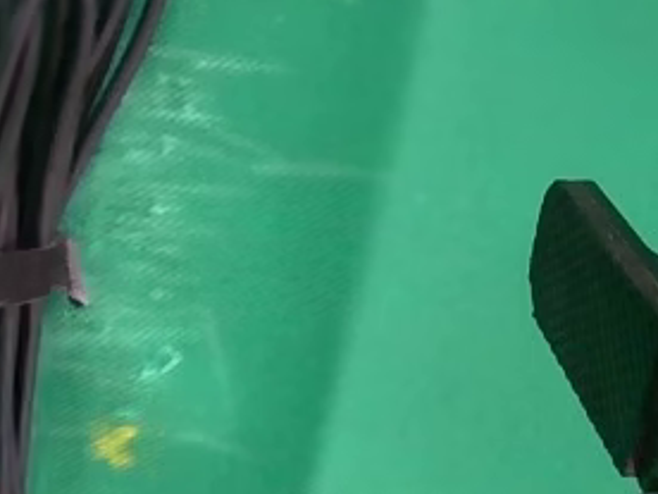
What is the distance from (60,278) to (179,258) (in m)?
0.029

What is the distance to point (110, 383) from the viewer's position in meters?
0.239

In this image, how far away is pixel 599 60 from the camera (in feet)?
0.775

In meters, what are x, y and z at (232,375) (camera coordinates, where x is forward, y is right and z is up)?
(0.245, -0.023, -0.030)

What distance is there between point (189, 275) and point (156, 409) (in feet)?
0.111

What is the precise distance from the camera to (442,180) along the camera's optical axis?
239mm

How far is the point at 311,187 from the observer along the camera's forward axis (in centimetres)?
23.3

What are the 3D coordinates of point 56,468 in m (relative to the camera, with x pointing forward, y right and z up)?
(0.243, -0.065, -0.052)

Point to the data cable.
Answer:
(22, 137)

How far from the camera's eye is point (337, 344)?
247mm

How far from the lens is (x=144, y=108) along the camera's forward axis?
218mm

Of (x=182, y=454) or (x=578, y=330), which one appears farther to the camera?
(x=182, y=454)

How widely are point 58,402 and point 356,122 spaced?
0.093 meters

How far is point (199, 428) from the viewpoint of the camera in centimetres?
24.8

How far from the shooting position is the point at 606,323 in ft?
0.475

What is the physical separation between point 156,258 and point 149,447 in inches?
1.85

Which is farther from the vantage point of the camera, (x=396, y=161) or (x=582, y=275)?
(x=396, y=161)
